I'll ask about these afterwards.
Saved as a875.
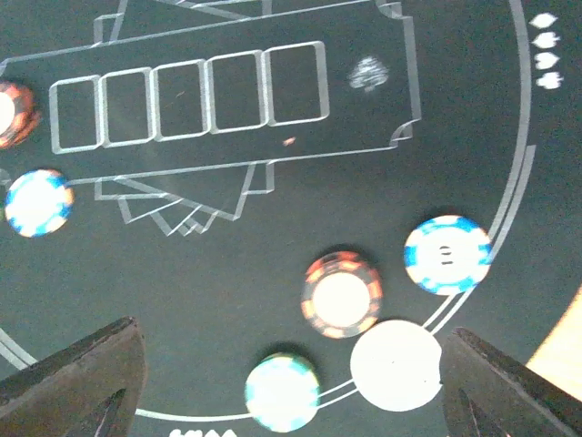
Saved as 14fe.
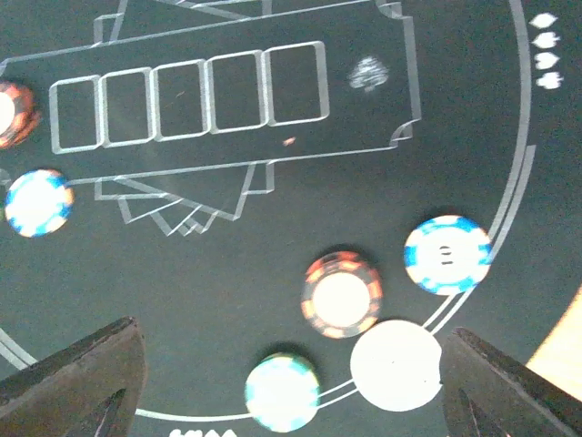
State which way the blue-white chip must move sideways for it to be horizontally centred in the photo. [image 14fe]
left
